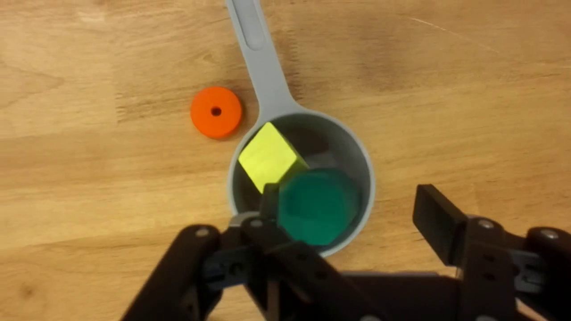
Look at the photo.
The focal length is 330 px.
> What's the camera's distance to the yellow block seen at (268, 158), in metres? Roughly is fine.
about 0.18 m
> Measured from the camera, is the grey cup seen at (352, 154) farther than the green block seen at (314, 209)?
yep
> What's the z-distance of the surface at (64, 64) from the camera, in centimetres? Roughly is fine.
about 23 cm
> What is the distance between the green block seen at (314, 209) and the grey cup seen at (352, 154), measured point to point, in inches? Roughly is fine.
about 2 in
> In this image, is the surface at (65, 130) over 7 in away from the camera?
yep
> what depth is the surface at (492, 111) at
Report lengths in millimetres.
about 262 mm
